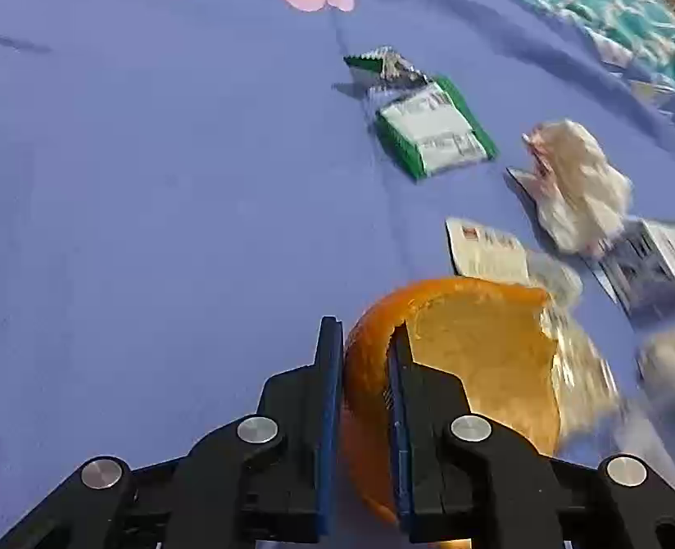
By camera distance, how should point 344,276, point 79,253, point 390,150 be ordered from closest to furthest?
point 79,253, point 344,276, point 390,150

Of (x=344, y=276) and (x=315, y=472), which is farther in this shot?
(x=344, y=276)

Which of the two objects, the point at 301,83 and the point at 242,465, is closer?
the point at 242,465

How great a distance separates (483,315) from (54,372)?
13.4cm

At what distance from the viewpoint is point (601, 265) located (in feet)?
1.00

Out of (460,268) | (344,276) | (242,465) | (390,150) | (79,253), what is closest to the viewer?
(242,465)

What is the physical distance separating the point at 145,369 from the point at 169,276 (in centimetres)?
3.7

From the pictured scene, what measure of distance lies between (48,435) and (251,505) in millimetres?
101

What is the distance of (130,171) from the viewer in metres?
0.19

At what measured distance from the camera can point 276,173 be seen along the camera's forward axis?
0.23m

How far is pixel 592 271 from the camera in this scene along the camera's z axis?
0.973 feet

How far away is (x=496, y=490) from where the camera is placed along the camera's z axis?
2.58 inches

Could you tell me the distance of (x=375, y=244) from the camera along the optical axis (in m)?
0.23

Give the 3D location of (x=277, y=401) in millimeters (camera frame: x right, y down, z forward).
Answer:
(-11, 24, 92)

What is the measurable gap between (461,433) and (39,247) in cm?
15.5

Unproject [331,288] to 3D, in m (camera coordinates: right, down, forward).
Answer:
(-0.003, 0.006, 0.207)

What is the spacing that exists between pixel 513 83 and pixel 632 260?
7.81 inches

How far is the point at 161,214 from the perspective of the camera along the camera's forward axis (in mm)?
190

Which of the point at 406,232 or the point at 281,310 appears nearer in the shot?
the point at 281,310

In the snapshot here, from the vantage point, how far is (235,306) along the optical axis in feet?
0.60

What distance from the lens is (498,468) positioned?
70mm

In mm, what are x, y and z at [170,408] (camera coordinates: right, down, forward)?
(-54, 45, 156)

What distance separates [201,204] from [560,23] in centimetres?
53.7
